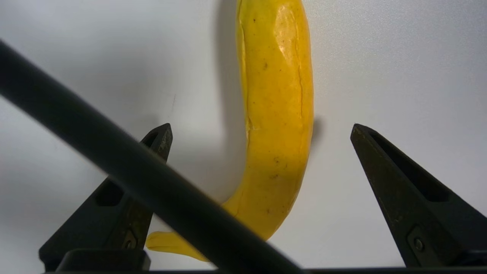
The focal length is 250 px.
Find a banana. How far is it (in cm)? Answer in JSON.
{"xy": [272, 32], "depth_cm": 10.1}
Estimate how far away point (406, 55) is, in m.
0.132
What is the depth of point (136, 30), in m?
0.133
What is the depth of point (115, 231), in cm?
6.6
